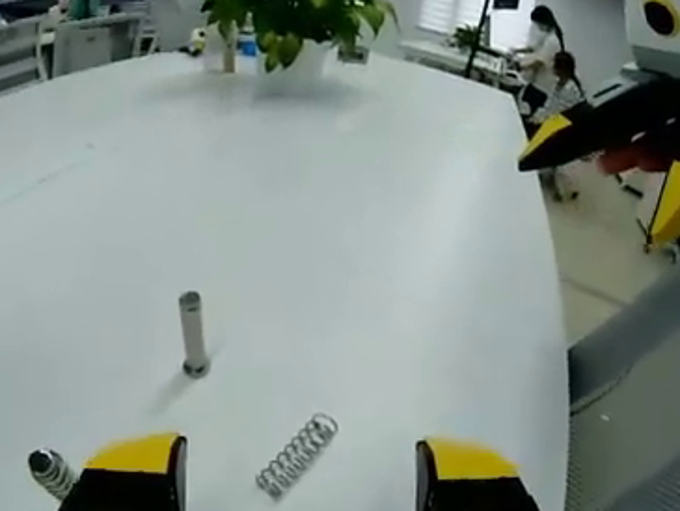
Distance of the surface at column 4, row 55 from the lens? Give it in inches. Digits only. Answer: 65.7
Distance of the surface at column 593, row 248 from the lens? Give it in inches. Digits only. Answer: 89.5
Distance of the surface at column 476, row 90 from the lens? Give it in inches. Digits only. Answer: 55.0
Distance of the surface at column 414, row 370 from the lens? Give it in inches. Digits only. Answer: 9.9
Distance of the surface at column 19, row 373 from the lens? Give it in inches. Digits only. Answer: 7.0
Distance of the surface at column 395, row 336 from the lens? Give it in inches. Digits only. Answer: 10.7
